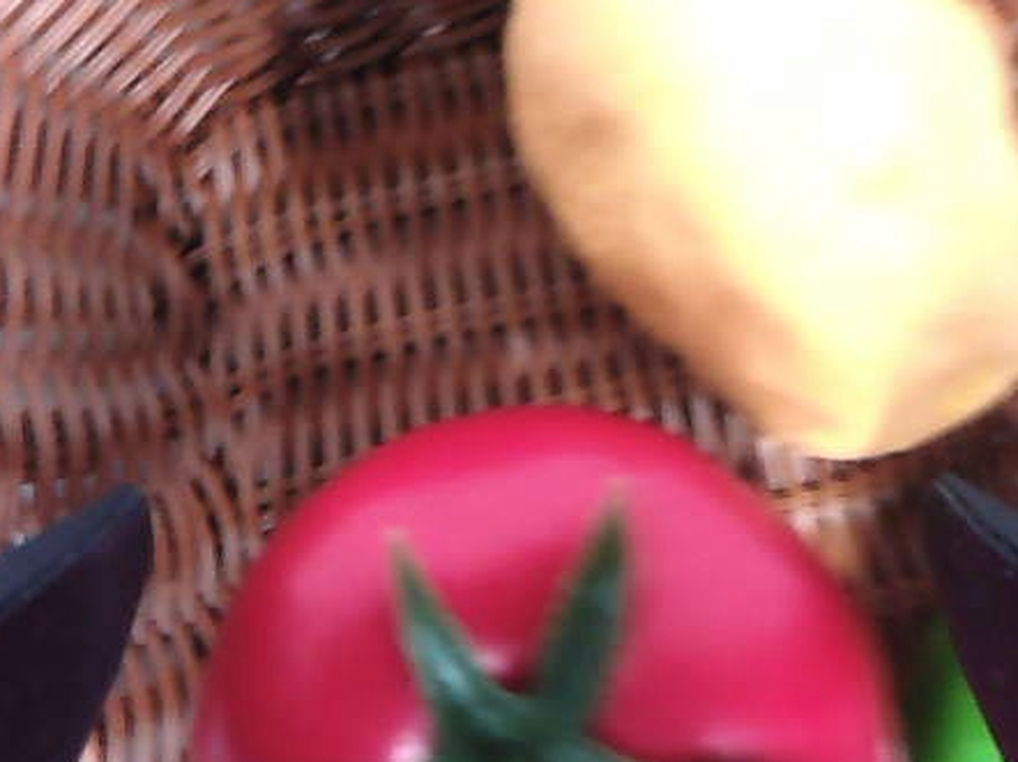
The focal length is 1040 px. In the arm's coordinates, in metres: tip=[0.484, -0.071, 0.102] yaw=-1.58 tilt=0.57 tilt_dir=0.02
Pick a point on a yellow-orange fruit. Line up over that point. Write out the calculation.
Yellow-orange fruit: pixel (781, 120)
Where the gripper would land: (550, 510)
Gap right in the picture ≈ 0.030 m
Gap up in the picture ≈ 0.048 m
Picture right, in the arm's axes = (cos(yaw), sin(yaw)) = (cos(-1.58), sin(-1.58)) = (-0.009, -1.000)
Picture up, in the arm's axes = (-sin(yaw), cos(yaw)) = (1.000, -0.009)
Move = gap right * picture right + gap up * picture up = 0.030 * (-0.009, -1.000) + 0.048 * (1.000, -0.009) = (0.048, -0.030) m
Target = tip + move = (0.484, -0.071) + (0.048, -0.030) = (0.532, -0.101) m
Distance to move = sqrt(0.048^2 + (-0.030)^2) = 0.057 m
Lined up before the move (within 0.02 m)? 0.057 >= 0.02, so no
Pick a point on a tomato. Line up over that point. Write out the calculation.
Tomato: pixel (540, 627)
Where the gripper would land: (550, 510)
Gap right in the picture ≈ -0.001 m
Gap up in the picture ≈ -0.012 m
Picture right, in the arm's axes = (cos(yaw), sin(yaw)) = (cos(-1.58), sin(-1.58)) = (-0.009, -1.000)
Picture up, in the arm's axes = (-sin(yaw), cos(yaw)) = (1.000, -0.009)
Move = gap right * picture right + gap up * picture up = -0.001 * (-0.009, -1.000) + (-0.012) * (1.000, -0.009) = (-0.012, 0.001) m
Target = tip + move = (0.484, -0.071) + (-0.012, 0.001) = (0.472, -0.070) m
Distance to move = sqrt((-0.012)^2 + 0.001^2) = 0.012 m
Lined up before the move (within 0.02 m)? 0.012 < 0.02, so yes
